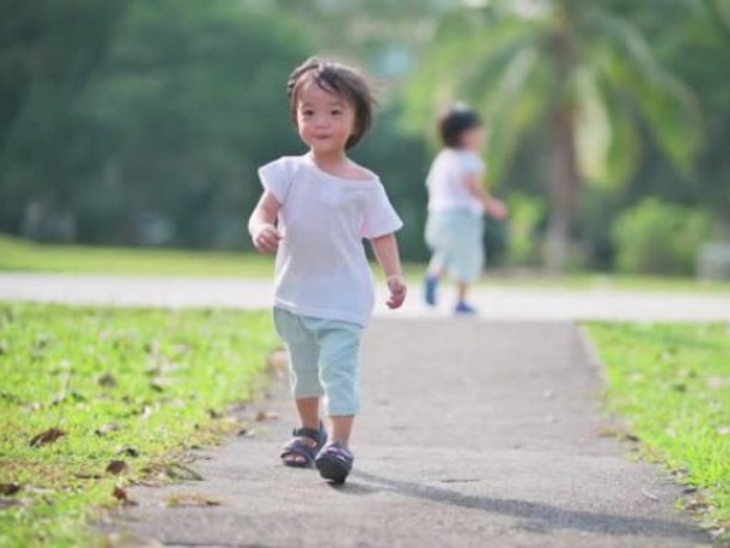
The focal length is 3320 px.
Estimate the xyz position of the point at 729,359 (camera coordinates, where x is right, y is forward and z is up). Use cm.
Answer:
(240, 2182, -56)

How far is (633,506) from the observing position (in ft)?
38.7

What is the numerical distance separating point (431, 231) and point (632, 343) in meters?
4.62

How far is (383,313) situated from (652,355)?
4.76 m

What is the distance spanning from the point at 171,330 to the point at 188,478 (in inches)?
413

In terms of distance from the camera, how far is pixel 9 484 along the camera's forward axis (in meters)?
11.1

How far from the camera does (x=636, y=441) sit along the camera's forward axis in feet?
50.9

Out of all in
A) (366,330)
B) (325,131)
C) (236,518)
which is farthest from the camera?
(366,330)

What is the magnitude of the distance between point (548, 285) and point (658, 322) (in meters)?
18.2

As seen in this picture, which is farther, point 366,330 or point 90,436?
point 366,330

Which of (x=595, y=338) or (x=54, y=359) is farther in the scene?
(x=595, y=338)

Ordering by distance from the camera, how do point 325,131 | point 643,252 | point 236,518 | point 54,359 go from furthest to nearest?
point 643,252 → point 54,359 → point 325,131 → point 236,518

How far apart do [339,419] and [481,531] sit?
2.12 metres

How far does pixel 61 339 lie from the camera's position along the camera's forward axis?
67.6ft

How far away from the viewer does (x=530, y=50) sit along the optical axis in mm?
64777

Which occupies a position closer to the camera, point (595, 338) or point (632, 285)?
point (595, 338)

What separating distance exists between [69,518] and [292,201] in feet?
10.0

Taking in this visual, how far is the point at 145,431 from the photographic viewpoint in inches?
557

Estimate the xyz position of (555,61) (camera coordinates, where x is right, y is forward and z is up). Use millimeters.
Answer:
(3802, 66082, 4228)

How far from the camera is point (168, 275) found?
41.2 metres

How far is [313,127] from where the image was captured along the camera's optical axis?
1285 centimetres

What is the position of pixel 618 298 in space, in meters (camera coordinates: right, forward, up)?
(2.66, 34.84, -0.25)

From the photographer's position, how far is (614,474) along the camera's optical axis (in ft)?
43.4
